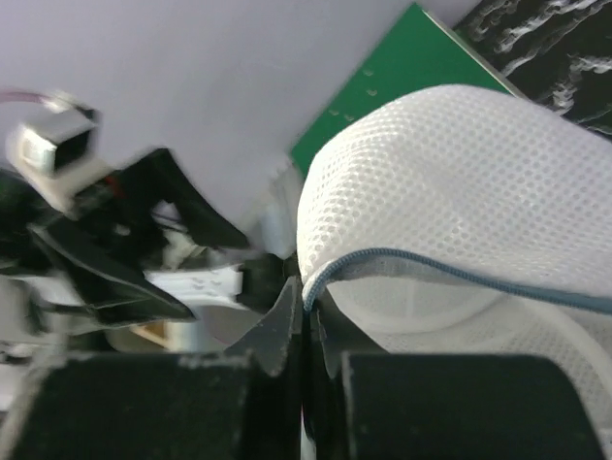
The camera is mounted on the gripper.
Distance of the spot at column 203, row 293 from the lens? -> 578 mm.
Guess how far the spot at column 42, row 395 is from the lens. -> 32 mm.
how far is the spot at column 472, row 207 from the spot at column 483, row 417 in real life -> 103 mm.
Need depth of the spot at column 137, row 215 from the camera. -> 342 mm.
